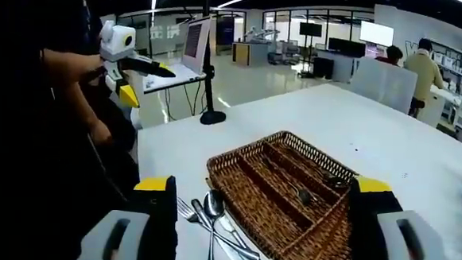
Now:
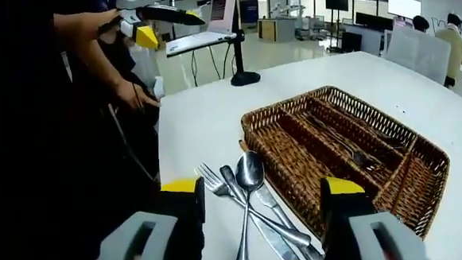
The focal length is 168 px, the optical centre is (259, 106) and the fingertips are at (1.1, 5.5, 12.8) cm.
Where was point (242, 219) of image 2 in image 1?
[209, 239]
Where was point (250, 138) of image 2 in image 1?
[213, 179]
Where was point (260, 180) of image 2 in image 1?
[221, 211]
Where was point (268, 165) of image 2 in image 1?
[227, 201]
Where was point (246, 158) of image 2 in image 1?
[210, 195]
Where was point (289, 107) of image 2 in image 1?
[247, 151]
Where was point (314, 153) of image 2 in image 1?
[265, 191]
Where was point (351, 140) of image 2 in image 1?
[299, 180]
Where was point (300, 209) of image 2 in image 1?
[251, 234]
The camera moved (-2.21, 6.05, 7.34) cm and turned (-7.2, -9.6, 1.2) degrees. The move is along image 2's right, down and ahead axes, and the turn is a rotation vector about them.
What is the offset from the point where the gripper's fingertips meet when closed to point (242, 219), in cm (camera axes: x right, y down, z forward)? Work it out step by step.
Match in image 1: (209, 239)
Lens distortion: too large to triangulate
Depth: about 18.4 cm
Right of the camera: about -2.2 cm
Down from the camera: about 14.7 cm
Offset = (right, down, depth) - fingertips = (-2.2, 14.7, 18.4) - (1.1, 5.5, 12.8) = (-3.3, 9.2, 5.6) cm
Is that point where the fingertips would close? no
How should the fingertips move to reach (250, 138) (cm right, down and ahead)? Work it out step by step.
Match in image 1: (213, 179)
Lens distortion: too large to triangulate
Depth: about 28.3 cm
Right of the camera = (x - centre x) * depth / focal length = (250 - 259) * 28.3 / 168 = -1.5 cm
Down from the camera = (y - centre y) * depth / focal length = (138 - 106) * 28.3 / 168 = 5.4 cm
Offset = (right, down, depth) - fingertips = (-1.5, 5.4, 28.3) - (1.1, 5.5, 12.8) = (-2.6, -0.1, 15.5) cm
Is that point where the fingertips would close? no
